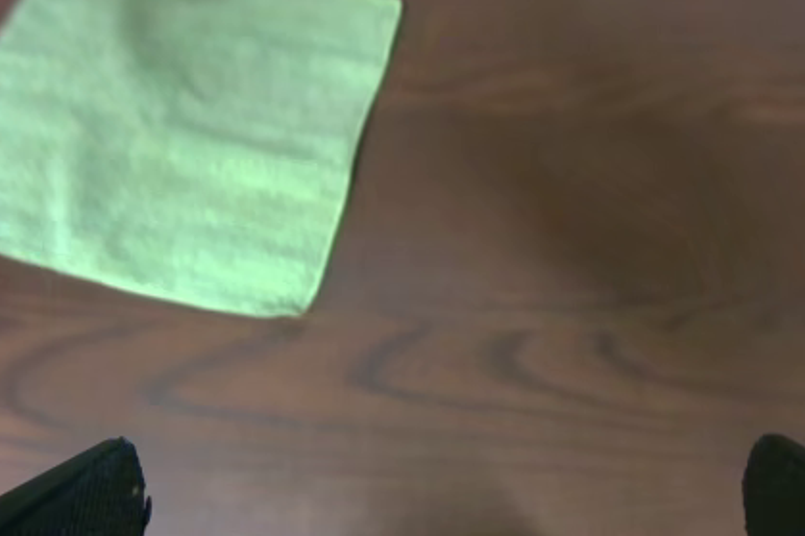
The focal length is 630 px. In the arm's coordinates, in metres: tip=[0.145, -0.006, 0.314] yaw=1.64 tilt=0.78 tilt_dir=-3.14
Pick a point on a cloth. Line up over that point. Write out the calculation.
Cloth: pixel (135, 160)
Going straight down, the gripper lands at: (401, 485)
Gap right in the picture ≈ -0.203 m
Gap up in the picture ≈ 0.225 m
Picture right, in the arm's axes = (cos(yaw), sin(yaw)) = (cos(1.64), sin(1.64)) = (-0.069, 0.998)
Picture up, in the arm's axes = (-sin(yaw), cos(yaw)) = (-0.998, -0.069)
Move = gap right × picture right + gap up × picture up = -0.203 × (-0.069, 0.998) + 0.225 × (-0.998, -0.069) = (-0.211, -0.218) m
New position = tip + move = (0.145, -0.006) + (-0.211, -0.218) = (-0.066, -0.224) m
Distance to move = √((-0.211)² + (-0.218)²) = 0.303 m
Lined up to begin with (within 0.02 m)? 0.303 ≥ 0.02, so no
